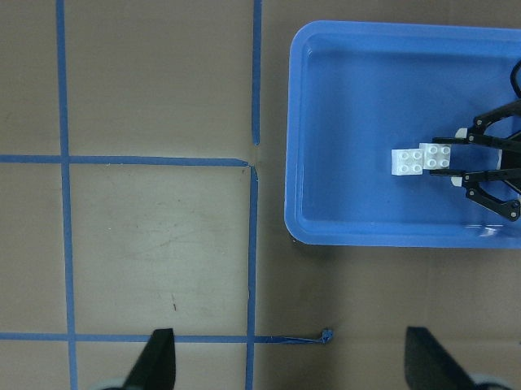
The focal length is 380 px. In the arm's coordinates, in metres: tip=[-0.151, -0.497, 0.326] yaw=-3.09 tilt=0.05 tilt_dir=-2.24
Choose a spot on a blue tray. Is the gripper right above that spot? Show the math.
Blue tray: at (377, 88)
Spot straight below the gripper: (266, 221)
Offset right in the image ~ 0.143 m
Offset up in the image ~ 0.165 m
Image right, in the arm's axes = (cos(yaw), sin(yaw)) = (cos(-3.09), sin(-3.09)) = (-0.999, -0.052)
Image up, in the arm's axes = (-sin(yaw), cos(yaw)) = (0.052, -0.999)
Move = offset right * image right + offset up * image up = 0.143 * (-0.999, -0.052) + 0.165 * (0.052, -0.999) = (-0.134, -0.172) m
New position = tip + move = (-0.151, -0.497) + (-0.134, -0.172) = (-0.285, -0.669) m
Length of the move = sqrt((-0.134)**2 + (-0.172)**2) = 0.218 m
Lined up (within 0.02 m)? 0.218 >= 0.02, so no
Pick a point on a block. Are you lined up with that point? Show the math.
Block: at (408, 160)
Spot straight below the gripper: (266, 221)
Offset right in the image ~ 0.175 m
Offset up in the image ~ 0.074 m
Image right, in the arm's axes = (cos(yaw), sin(yaw)) = (cos(-3.09), sin(-3.09)) = (-0.999, -0.052)
Image up, in the arm's axes = (-sin(yaw), cos(yaw)) = (0.052, -0.999)
Move = offset right * image right + offset up * image up = 0.175 * (-0.999, -0.052) + 0.074 * (0.052, -0.999) = (-0.171, -0.083) m
New position = tip + move = (-0.151, -0.497) + (-0.171, -0.083) = (-0.322, -0.580) m
Length of the move = sqrt((-0.171)**2 + (-0.083)**2) = 0.190 m
Lined up (within 0.02 m)? 0.190 >= 0.02, so no
